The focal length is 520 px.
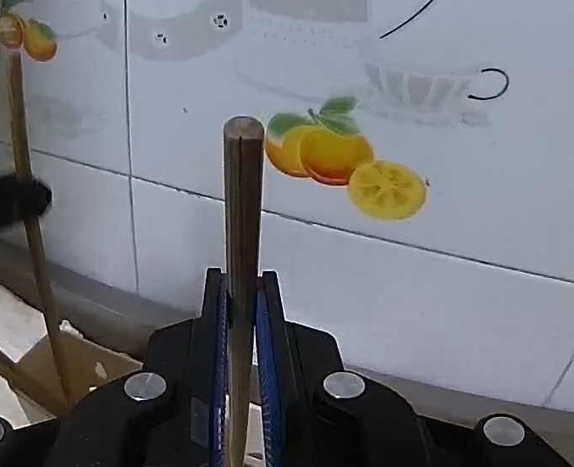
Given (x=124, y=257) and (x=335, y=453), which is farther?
(x=124, y=257)

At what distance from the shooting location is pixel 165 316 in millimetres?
400

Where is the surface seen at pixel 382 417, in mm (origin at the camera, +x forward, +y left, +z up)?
(78, -15, -29)

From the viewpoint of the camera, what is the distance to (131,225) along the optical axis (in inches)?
14.91

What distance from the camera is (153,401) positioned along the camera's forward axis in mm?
78

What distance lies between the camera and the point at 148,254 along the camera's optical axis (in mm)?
388

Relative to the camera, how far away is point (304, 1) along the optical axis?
257 mm

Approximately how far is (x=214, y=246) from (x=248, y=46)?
0.469 feet

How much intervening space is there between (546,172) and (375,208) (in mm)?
103

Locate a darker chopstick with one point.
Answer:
(240, 207)

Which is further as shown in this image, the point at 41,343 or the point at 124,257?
the point at 124,257

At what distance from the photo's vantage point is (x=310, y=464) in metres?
0.074

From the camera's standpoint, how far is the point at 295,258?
0.344 metres

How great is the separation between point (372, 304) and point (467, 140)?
12.8cm

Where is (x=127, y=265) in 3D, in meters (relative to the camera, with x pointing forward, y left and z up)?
(0.403, 0.126, -0.028)

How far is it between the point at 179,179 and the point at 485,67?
0.206 m

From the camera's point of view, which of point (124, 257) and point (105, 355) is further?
point (124, 257)

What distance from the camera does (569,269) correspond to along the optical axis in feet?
0.930
